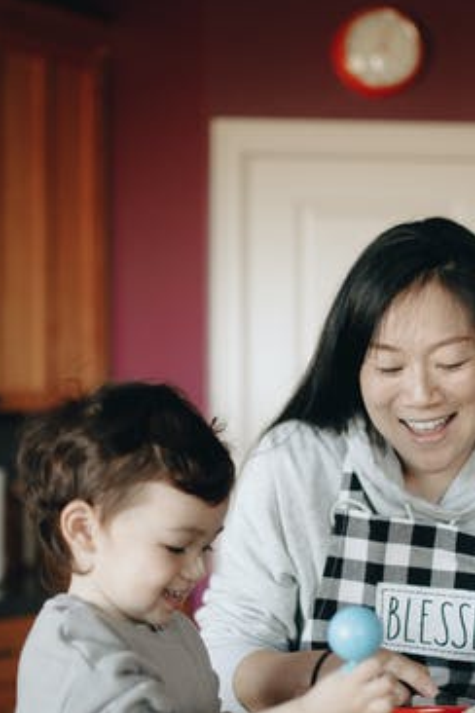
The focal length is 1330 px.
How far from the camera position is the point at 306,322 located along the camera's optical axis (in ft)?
12.6

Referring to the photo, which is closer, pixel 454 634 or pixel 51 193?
pixel 454 634

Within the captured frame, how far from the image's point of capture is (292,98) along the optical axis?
385 cm

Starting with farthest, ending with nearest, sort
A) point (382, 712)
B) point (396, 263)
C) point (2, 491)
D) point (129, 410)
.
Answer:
point (2, 491) > point (396, 263) > point (129, 410) > point (382, 712)

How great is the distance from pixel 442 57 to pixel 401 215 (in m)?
0.46

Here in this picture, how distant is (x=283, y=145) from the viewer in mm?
3833

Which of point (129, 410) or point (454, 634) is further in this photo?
point (454, 634)

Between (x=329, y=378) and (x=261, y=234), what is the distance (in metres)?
2.29

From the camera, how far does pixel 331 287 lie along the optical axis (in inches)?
151

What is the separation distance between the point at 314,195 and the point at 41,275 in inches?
31.8

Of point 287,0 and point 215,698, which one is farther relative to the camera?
point 287,0

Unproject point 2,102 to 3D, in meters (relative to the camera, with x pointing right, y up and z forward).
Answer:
(-0.65, 0.70, 3.81)

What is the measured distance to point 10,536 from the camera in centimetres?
387

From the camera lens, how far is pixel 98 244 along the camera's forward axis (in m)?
4.02

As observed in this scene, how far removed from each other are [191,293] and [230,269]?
0.14 metres

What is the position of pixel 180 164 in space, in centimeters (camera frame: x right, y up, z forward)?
(-16, 55, 394)

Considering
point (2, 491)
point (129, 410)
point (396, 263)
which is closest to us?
point (129, 410)

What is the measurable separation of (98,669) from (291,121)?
2966mm

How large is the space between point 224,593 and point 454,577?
0.27 m

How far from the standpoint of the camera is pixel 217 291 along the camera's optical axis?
12.6ft

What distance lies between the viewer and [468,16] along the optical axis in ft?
12.6

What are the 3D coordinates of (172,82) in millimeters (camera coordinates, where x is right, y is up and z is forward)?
(-187, 791, 3969)

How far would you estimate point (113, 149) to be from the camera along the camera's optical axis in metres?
4.09
